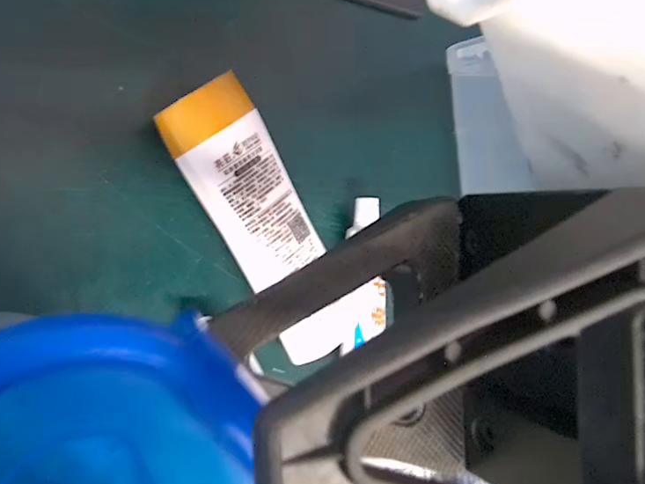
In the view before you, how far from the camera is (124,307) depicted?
0.751 ft

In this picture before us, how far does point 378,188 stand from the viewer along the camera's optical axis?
0.30m

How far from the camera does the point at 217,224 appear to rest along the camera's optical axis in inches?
9.41

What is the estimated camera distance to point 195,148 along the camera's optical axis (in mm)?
226

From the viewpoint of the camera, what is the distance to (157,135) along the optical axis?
0.780 feet

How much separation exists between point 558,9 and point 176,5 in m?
0.18

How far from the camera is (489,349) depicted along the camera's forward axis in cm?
11.1

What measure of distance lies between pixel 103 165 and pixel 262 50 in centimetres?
9.0

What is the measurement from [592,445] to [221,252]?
0.556 ft

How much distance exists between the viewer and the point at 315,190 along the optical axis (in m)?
0.28

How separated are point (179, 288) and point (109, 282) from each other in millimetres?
29

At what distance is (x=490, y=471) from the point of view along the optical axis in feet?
0.48

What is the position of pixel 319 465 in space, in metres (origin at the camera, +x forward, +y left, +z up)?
(0.107, 0.001, -0.036)

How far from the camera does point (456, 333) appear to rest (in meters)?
0.11

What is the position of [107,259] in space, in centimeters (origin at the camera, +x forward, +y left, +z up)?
(22.6, 8.6, -0.7)

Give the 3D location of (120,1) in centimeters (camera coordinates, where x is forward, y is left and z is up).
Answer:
(23.0, 8.4, 9.2)
